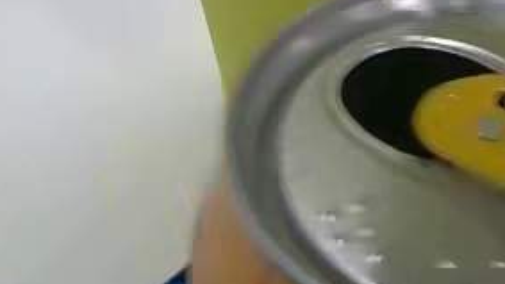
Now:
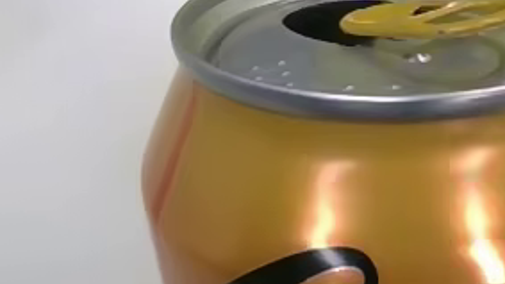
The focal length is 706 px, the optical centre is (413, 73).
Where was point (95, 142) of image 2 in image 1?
out of view
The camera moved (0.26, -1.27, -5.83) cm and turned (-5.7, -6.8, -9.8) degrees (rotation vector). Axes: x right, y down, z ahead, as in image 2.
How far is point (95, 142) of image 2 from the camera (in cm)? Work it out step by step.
Match in image 1: out of view, so can't triangulate
Depth ≈ 26.4 cm
